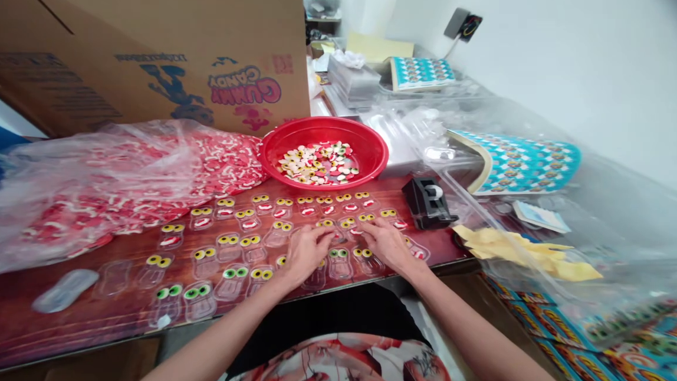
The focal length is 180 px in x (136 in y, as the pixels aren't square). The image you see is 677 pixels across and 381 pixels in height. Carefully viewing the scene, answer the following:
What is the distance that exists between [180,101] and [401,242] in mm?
664

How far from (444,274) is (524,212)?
0.31 metres

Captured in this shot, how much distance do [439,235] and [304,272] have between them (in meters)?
0.33

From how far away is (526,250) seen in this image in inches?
13.65

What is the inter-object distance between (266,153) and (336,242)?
0.32 m

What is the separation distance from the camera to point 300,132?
21.00 inches

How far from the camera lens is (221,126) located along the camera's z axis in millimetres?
544

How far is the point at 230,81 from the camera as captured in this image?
1.467ft

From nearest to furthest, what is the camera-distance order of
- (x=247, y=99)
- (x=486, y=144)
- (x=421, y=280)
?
(x=421, y=280) → (x=486, y=144) → (x=247, y=99)

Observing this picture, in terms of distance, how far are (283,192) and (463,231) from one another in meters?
0.45

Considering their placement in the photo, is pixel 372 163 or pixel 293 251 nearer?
pixel 293 251

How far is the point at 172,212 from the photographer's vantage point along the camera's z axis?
0.39 meters

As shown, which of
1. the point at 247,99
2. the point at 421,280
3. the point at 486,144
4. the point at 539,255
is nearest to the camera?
the point at 421,280

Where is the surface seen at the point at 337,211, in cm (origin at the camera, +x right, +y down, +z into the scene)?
(-0.3, 6.8, 44.8)

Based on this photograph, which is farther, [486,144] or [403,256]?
[486,144]

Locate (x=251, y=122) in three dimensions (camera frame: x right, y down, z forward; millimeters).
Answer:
(-254, -264, 546)

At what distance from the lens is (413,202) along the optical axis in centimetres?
44.6

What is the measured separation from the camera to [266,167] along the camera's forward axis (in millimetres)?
423

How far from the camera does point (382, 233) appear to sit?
32.3 centimetres

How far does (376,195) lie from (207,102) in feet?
1.77

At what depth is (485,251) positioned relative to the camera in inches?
14.76

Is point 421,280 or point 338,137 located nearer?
point 421,280

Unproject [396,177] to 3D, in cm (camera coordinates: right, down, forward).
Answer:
(16.3, -4.6, 53.4)
